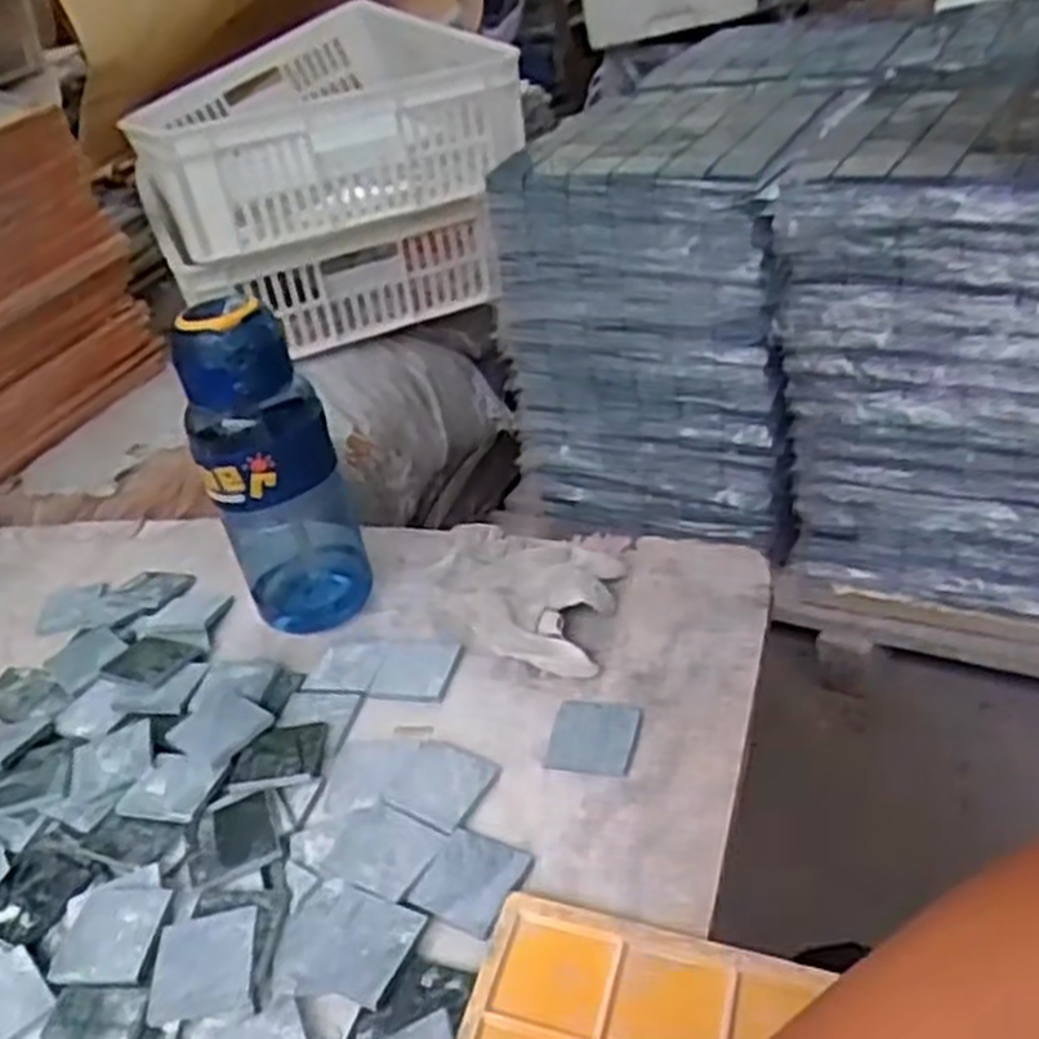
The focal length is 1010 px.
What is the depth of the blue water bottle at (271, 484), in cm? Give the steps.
Endpoints: (213, 300), (324, 632)
Real size ≈ 23.0 cm
Size in pixels = √((324 - 213)² + (632 - 300)²) = 350 px
Distance = focal length · real size / size in pixels = 1010 · 23.0 / 350 = 66.4 cm
